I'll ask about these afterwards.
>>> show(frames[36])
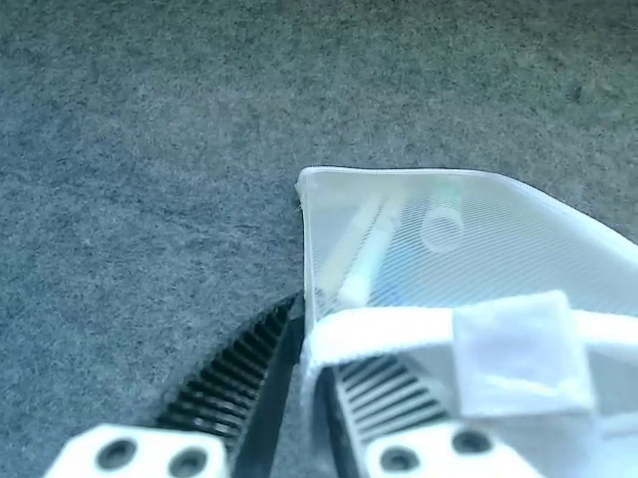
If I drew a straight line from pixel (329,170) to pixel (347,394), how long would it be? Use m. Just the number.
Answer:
0.212
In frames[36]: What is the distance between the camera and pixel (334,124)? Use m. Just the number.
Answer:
0.303
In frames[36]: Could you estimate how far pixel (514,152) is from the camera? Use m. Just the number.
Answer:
0.300
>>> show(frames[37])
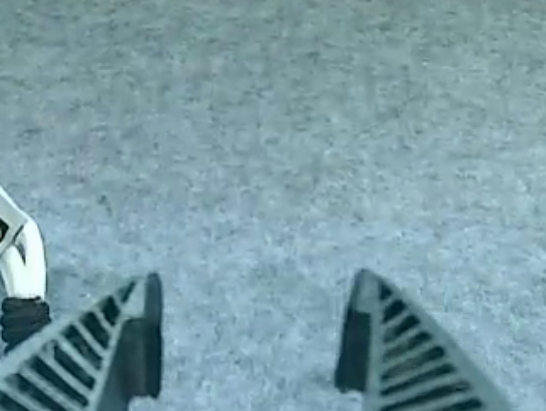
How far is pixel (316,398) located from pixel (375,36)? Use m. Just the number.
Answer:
0.194
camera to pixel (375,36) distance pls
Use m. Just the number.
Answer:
0.385
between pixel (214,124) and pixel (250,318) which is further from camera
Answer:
pixel (214,124)
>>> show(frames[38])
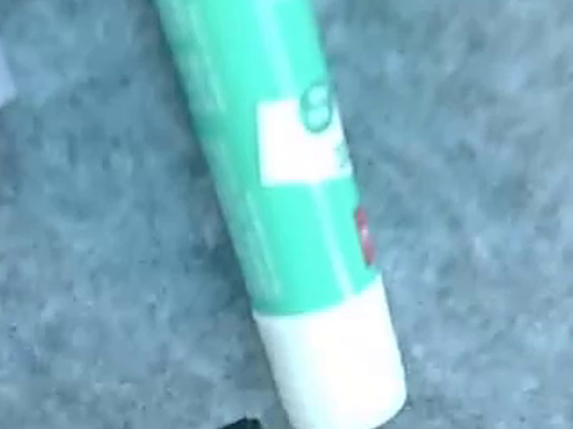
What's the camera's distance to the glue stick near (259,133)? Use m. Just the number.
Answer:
0.109
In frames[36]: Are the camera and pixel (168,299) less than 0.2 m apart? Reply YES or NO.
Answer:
NO
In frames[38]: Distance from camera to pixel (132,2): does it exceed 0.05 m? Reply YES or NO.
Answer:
YES
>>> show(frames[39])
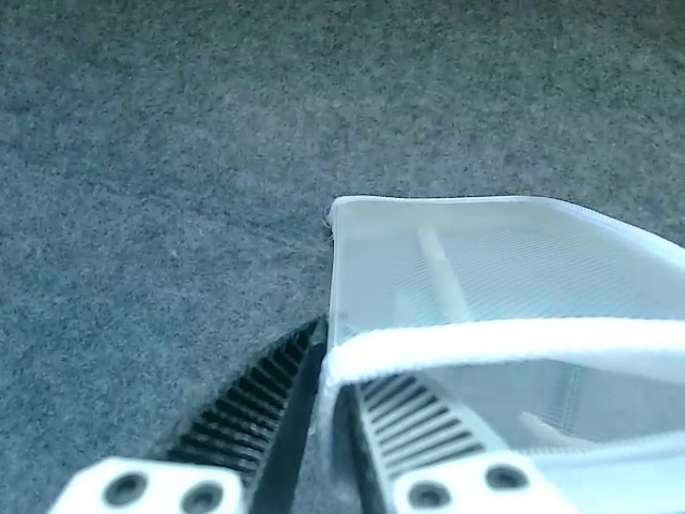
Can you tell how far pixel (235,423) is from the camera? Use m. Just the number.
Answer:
0.093
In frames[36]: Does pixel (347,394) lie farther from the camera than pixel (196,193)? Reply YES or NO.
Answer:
NO
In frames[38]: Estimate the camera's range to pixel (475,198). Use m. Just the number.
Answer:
0.125
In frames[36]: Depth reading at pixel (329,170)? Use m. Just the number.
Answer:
0.292
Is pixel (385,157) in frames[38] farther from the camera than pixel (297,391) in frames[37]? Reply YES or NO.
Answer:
NO
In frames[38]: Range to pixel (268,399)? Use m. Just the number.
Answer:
0.138
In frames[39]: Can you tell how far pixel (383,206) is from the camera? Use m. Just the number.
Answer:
0.292
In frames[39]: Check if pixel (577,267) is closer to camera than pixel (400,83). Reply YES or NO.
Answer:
YES
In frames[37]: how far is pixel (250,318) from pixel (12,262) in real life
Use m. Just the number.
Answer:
0.088
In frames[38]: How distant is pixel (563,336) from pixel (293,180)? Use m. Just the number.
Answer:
0.055
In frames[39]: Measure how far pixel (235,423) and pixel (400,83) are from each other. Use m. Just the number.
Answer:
0.275
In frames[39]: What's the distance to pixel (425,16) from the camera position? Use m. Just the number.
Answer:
0.332
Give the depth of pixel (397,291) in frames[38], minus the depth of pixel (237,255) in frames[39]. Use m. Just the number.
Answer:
-0.163
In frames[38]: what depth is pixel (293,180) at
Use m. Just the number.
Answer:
0.111
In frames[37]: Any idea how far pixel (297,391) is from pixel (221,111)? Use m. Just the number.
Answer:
0.134
